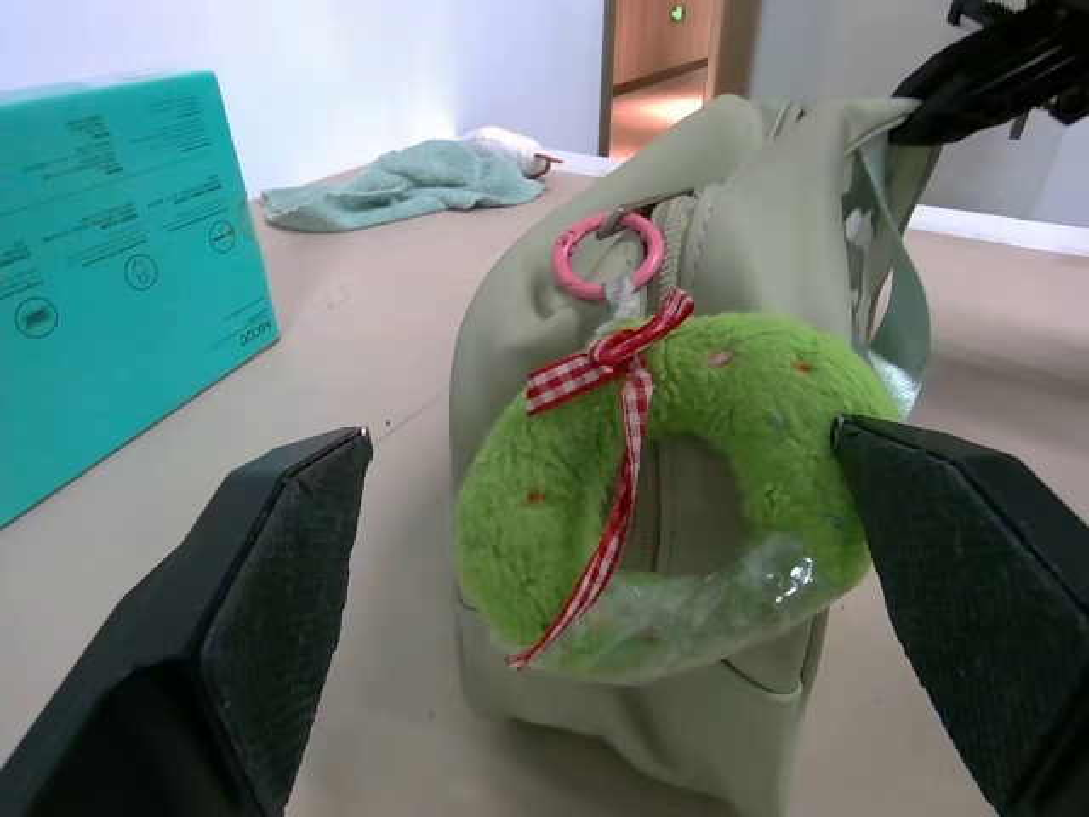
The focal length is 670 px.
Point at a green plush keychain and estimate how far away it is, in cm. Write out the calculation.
Position in the image: (758, 383)
Edges: (480, 609), (875, 375)
Apparent size = sqrt((875 - 480)**2 + (609 - 375)**2) = 459 px
True size ~ 7.8 cm
Distance from the camera = focal length * true size / apparent size = 670 * 7.8 / 459 = 11.4 cm
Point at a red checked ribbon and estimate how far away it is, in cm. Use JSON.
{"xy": [615, 358], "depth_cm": 11.1}
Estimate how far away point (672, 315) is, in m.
0.11
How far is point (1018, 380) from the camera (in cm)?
38.7
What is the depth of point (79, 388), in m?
0.31
